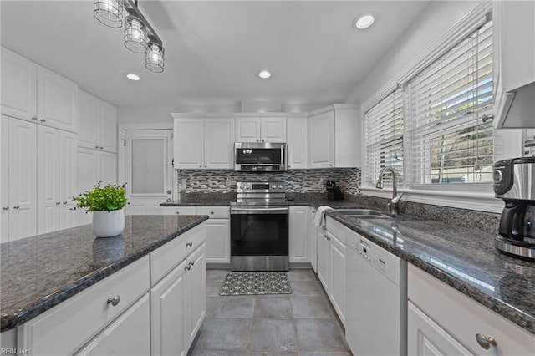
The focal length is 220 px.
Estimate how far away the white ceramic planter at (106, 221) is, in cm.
106.2
